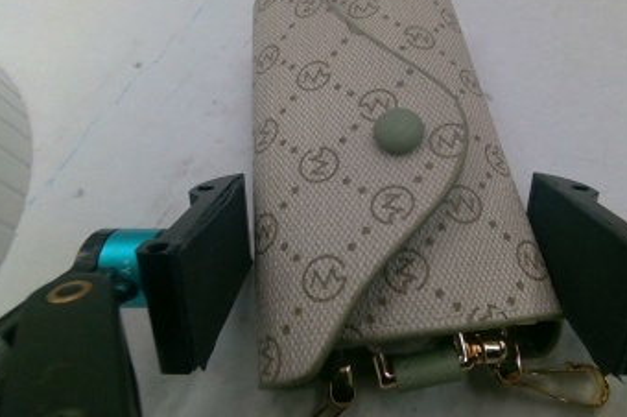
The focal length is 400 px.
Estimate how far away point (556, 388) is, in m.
0.085
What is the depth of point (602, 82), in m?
0.129
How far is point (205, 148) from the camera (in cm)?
12.0
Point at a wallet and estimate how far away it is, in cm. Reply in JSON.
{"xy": [401, 264], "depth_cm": 7.5}
